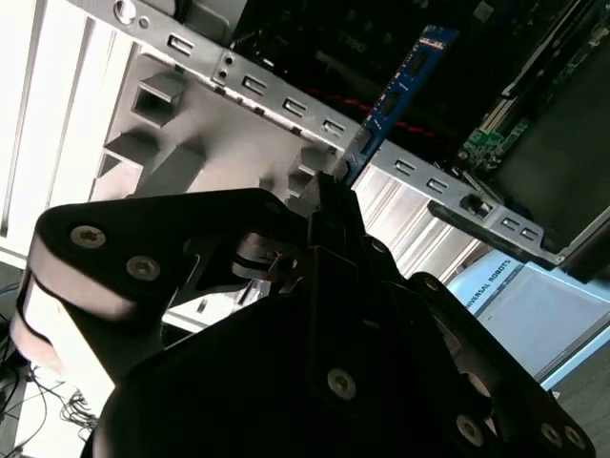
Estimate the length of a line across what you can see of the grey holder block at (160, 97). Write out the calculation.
Real size ~ 3.8 cm
Opposite edges: (137, 90), (178, 104)
Size in the image = sqrt((178 - 137)**2 + (104 - 90)**2) = 43 px
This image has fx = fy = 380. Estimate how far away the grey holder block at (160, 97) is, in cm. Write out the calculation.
Distance = focal length * real size / size in the image = 380 * 3.8 / 43 = 33.6 cm
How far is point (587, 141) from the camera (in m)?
0.285
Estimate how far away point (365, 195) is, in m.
0.398
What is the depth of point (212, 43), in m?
0.174
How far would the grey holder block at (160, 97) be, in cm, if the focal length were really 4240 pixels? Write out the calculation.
Distance = focal length * real size / size in the image = 4240 * 3.8 / 43 = 374.7 cm
